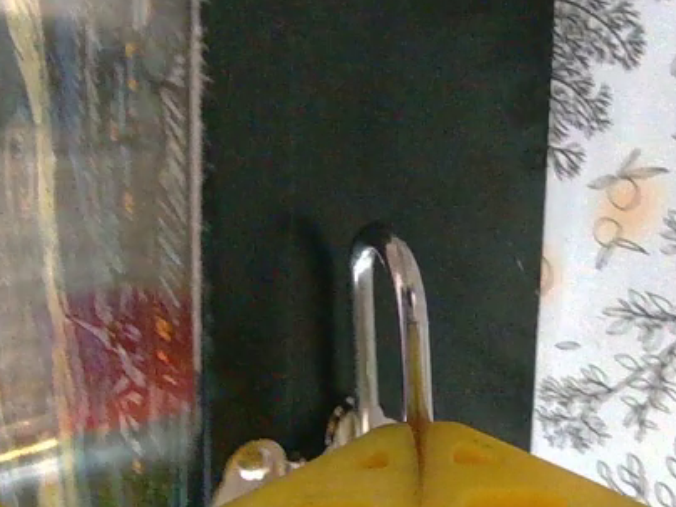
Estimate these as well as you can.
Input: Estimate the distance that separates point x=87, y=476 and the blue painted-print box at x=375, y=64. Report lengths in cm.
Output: Approx. 10.6 centimetres
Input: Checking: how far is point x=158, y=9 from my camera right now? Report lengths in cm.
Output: Approx. 10.0 centimetres
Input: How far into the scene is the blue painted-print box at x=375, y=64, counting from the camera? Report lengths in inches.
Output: Approx. 4.4 inches
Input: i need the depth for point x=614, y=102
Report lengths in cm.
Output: Approx. 13.0 centimetres
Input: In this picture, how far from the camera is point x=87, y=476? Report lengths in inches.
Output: Approx. 5.8 inches
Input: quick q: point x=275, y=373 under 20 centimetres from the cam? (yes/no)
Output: Yes
